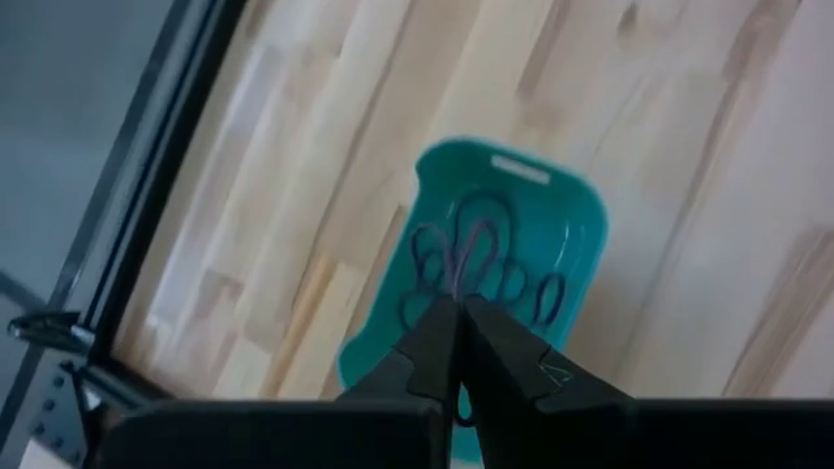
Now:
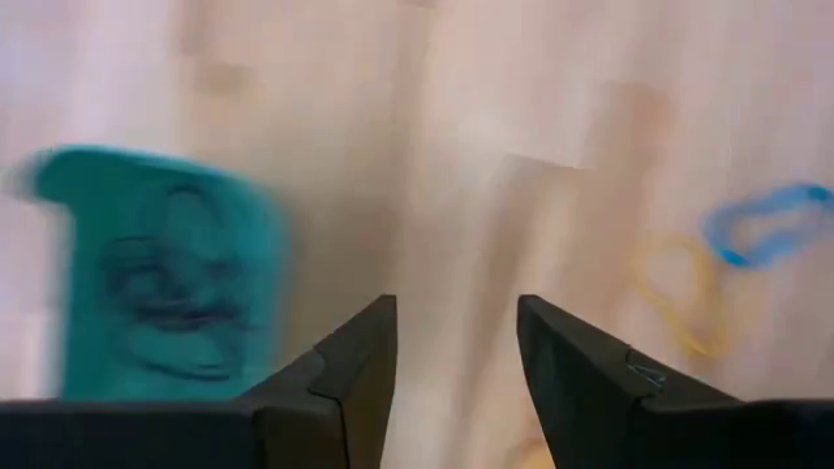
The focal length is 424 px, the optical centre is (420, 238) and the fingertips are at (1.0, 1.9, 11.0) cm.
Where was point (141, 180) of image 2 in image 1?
[469, 180]
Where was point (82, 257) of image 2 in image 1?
[409, 227]
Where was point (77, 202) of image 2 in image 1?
[428, 183]
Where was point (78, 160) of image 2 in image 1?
[448, 152]
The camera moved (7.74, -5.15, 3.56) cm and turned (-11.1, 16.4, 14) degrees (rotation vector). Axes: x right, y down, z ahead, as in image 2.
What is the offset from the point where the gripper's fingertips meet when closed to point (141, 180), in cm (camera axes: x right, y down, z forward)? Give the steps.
Same point in image 1: (469, 180)
Lens distortion: small
With the camera's turn undone = (469, 180) rotated by (11.1, -16.4, -14) degrees = (320, 96)
Disparity in x = 320 - 141 = 179 px
Pixels from centre = 320 - 420 = -100 px
Depth = (focal length * move right - pixels from centre * move ahead) / disparity = (424 * 7.74 - (-100) * 3.56) / 179 = (3281.76 - (-356)) / 179 = 3637.76 / 179 = 20.3 cm
Right of the camera = (x - centre x) * depth / focal length = (141 - 420) * 20.3 / 424 = -13.4 cm
Down from the camera = (y - centre y) * depth / focal length = (180 - 238) * 20.3 / 424 = -2.8 cm
From the fingertips = (right, down, depth) - fingertips = (-13.4, -2.8, 20.3) - (1.0, 1.9, 11.0) = (-14.4, -4.7, 9.3) cm
Between the fingers? no
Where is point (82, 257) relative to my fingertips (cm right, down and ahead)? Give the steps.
Same point in image 1: (409, 227)
Lens distortion: small
With the camera's turn undone = (409, 227) rotated by (11.1, -16.4, -14) degrees = (269, 160)
Disparity in x = 269 - 82 = 187 px
Pixels from centre = 269 - 420 = -151 px
Depth = (focal length * move right - pixels from centre * move ahead) / disparity = (424 * 7.74 - (-151) * 3.56) / 187 = (3281.76 - (-537.56)) / 187 = 3819.32 / 187 = 20.4 cm
Right of the camera: about -16.5 cm
Down from the camera: about 0.9 cm
From the fingertips = (right, down, depth) - fingertips = (-16.5, 0.9, 20.4) - (1.0, 1.9, 11.0) = (-17.5, -1.0, 9.4) cm
Between the fingers? no
